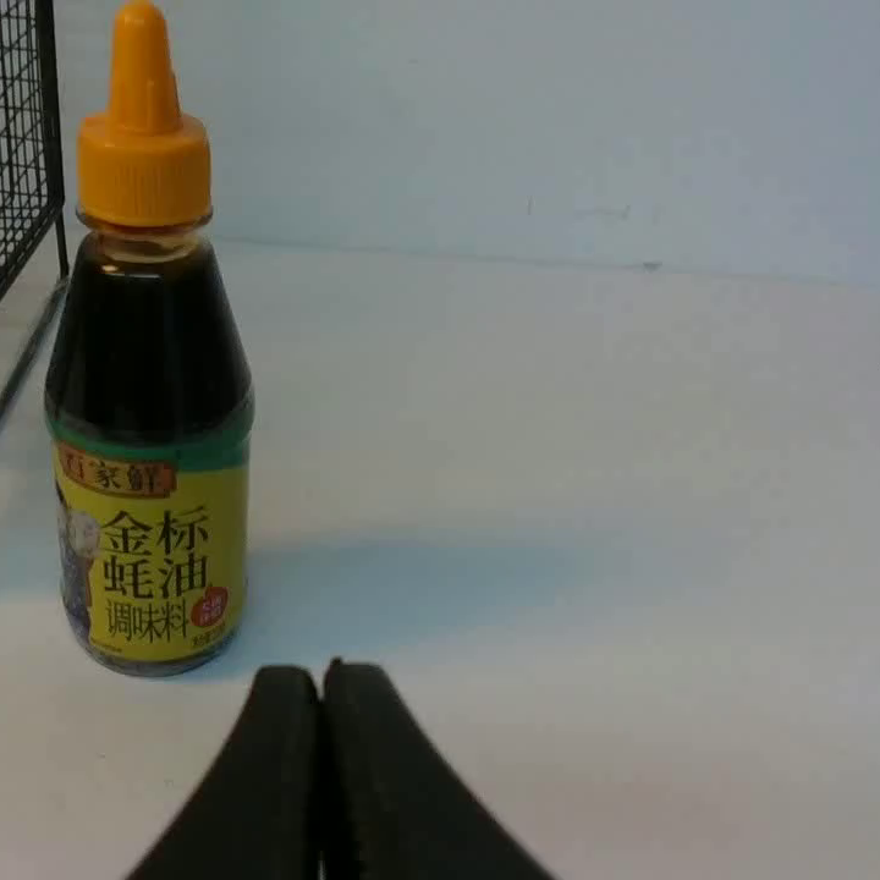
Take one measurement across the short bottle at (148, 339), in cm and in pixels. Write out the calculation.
Actual span ≈ 5.0 cm
Edge pixels: (55, 339), (240, 339)
Apparent span = 240 - 55 = 185 px
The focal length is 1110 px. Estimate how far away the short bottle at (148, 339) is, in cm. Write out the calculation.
Depth = focal length · actual span / apparent span = 1110 · 5.0 / 185 = 30.0 cm
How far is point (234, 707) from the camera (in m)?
0.358
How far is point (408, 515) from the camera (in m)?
0.434
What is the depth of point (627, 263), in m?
0.592
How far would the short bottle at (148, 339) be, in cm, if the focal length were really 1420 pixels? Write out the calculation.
Depth = focal length · actual span / apparent span = 1420 · 5.0 / 185 = 38.4 cm
